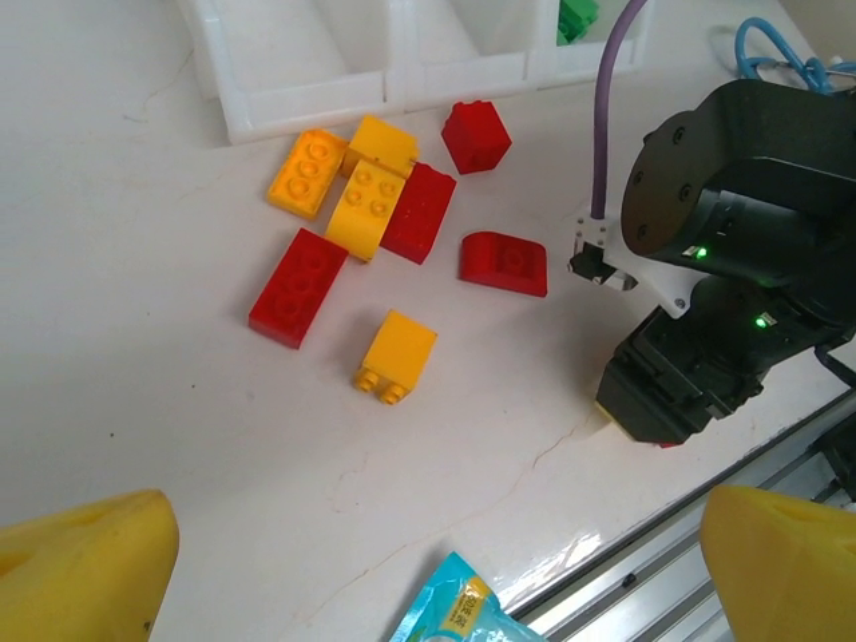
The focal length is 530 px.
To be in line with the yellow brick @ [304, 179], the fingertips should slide 8.2 centimetres to the left.
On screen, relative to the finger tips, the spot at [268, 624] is lower.
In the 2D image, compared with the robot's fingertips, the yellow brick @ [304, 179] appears higher.
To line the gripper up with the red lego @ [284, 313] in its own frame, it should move 8.2 centimetres to the left and 4.9 centimetres down.
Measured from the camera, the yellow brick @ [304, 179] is 33.2 centimetres away.
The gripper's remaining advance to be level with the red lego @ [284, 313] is 19.1 centimetres.
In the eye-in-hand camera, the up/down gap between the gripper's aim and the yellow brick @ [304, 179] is 0.8 centimetres up.
